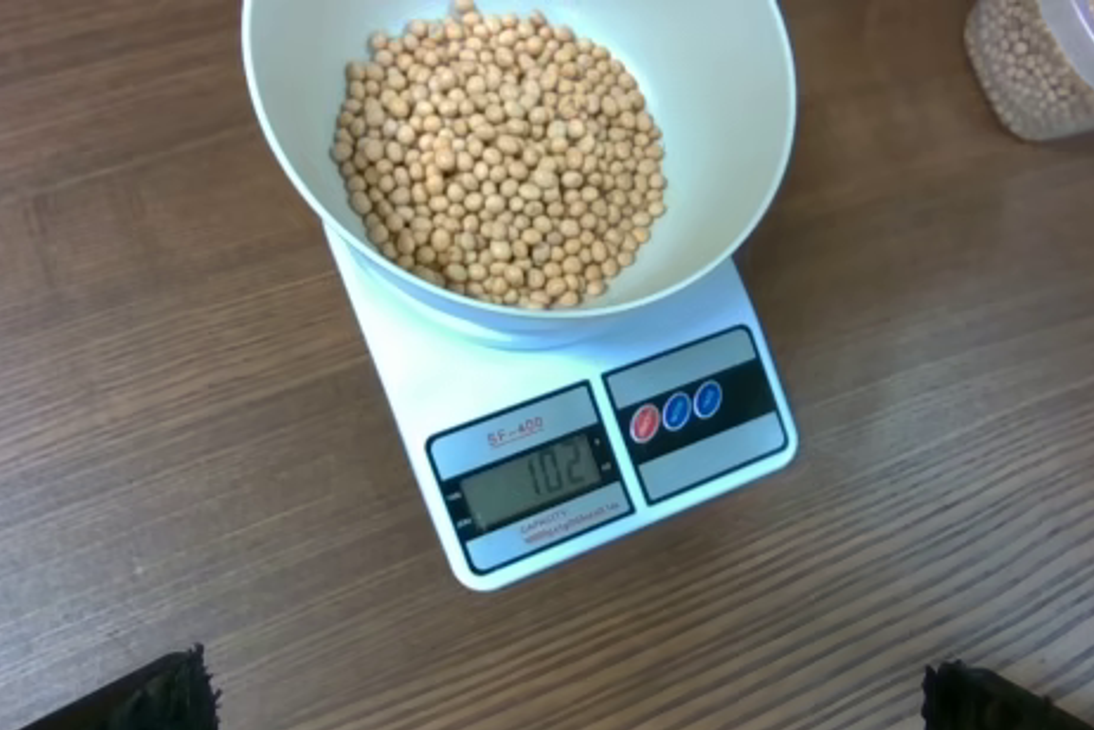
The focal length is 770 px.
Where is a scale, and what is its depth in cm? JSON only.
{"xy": [578, 437], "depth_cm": 29.9}
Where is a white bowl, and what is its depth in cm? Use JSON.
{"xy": [706, 50], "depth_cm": 27.7}
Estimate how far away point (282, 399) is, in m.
0.296
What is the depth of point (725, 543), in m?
0.324
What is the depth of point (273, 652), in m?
0.281
